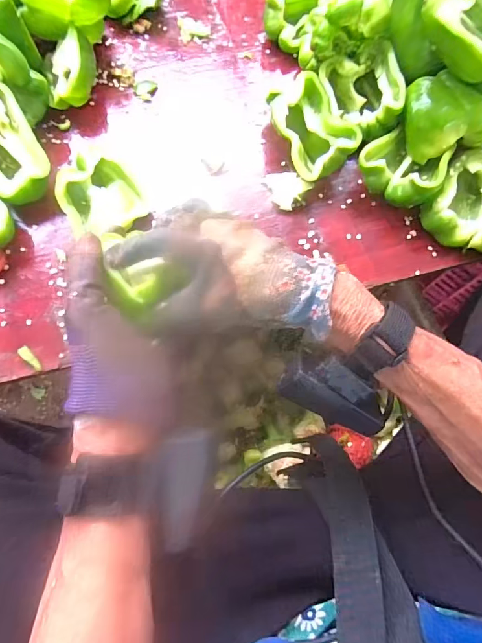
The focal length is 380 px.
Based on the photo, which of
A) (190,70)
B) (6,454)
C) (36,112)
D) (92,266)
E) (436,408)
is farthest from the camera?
(190,70)

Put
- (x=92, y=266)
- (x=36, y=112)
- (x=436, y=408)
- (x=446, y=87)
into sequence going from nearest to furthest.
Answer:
(x=436, y=408), (x=92, y=266), (x=446, y=87), (x=36, y=112)

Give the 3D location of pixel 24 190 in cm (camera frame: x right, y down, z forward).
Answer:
(-20.9, -12.7, 37.1)

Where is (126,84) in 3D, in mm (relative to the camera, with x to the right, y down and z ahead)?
(-133, -275, 445)

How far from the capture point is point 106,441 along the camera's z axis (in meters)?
0.25

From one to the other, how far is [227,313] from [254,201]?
195mm

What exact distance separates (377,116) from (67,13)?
34.6 centimetres

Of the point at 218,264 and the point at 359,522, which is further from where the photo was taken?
the point at 359,522

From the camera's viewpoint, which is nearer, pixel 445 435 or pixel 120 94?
pixel 445 435

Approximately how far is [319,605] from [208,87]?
1.717 ft

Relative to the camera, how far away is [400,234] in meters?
0.39

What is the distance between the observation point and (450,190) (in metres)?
0.38

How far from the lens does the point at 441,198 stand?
377mm

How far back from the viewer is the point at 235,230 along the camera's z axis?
0.25 metres

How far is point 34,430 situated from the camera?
0.34m

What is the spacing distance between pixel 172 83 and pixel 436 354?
0.42 m

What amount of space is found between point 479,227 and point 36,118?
0.46 metres

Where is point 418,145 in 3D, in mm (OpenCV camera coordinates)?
(175, -174, 380)

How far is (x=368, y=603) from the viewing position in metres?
0.26

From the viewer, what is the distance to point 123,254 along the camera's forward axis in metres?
0.27

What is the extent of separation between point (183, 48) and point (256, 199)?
22.8 centimetres

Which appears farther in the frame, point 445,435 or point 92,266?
point 92,266

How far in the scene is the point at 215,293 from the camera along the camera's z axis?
0.817 feet
